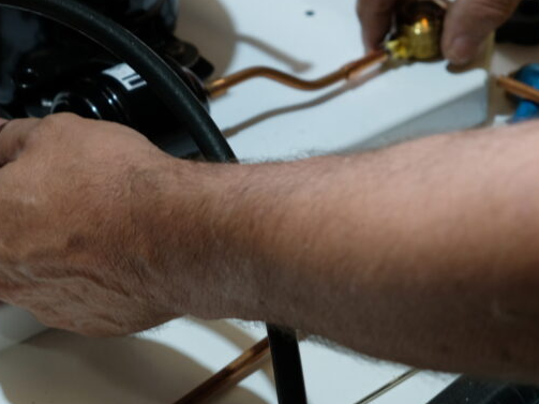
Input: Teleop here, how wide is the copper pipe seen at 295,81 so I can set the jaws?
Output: 0.3 inches
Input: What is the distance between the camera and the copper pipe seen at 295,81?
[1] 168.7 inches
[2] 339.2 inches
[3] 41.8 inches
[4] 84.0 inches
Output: 3
